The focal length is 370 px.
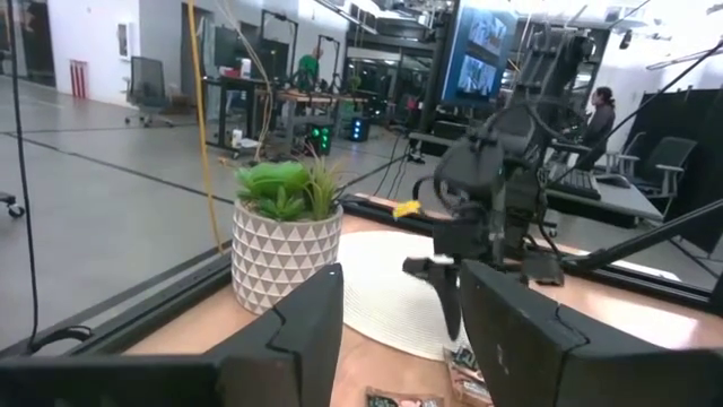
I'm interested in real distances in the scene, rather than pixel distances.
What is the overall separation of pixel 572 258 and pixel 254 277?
61.0 centimetres

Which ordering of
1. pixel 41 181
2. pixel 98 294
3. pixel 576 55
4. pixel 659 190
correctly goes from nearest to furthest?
pixel 576 55 < pixel 98 294 < pixel 41 181 < pixel 659 190

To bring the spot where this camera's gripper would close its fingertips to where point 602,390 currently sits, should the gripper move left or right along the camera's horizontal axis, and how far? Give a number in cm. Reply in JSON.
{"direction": "right", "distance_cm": 2.3}

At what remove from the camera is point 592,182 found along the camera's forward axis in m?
1.318

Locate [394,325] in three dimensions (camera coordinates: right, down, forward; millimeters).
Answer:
(37, 143, 452)

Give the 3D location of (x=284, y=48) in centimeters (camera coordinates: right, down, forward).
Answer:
(-98.8, -197.3, 447.7)

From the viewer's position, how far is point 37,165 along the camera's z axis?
3010 mm

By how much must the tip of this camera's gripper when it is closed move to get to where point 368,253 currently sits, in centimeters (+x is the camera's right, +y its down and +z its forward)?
(-0.3, 5.8, 52.2)

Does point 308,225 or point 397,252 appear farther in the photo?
point 397,252

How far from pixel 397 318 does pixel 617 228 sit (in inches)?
41.27

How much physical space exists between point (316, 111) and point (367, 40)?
4.119ft

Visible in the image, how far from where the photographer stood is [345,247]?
25.44 inches

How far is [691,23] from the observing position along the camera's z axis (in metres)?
4.095

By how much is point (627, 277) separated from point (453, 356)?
1.615ft

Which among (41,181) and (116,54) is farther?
(116,54)

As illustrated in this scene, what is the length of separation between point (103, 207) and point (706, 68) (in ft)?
17.835

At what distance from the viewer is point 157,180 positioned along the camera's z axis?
3127mm

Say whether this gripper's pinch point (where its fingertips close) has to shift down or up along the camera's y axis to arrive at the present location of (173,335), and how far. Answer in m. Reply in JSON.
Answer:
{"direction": "down", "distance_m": 0.112}

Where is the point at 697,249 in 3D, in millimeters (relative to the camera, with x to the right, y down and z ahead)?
(3166, 383, 3447)

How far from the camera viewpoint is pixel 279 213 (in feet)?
1.316

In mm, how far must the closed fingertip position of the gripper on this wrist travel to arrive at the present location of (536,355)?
49

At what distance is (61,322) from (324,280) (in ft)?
6.008

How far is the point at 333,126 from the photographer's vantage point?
475.4 cm

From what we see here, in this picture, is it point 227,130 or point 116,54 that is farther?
point 116,54

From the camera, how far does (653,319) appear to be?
575mm

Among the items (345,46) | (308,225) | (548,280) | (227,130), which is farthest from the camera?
(345,46)

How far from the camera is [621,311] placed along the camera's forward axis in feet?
1.914
